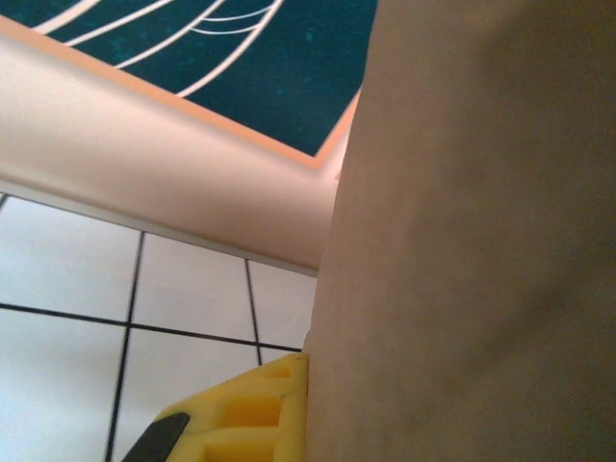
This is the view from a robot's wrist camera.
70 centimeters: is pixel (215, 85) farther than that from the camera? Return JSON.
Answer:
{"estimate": false}
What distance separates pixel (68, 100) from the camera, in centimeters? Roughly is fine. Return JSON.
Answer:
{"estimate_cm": 29}
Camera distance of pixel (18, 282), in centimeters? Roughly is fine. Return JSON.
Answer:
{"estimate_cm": 24}
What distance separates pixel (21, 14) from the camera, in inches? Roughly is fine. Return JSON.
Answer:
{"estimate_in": 10}
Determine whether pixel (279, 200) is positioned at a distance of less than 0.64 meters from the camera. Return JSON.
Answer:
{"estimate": true}
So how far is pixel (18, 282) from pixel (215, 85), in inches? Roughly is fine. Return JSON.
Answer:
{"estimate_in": 8}
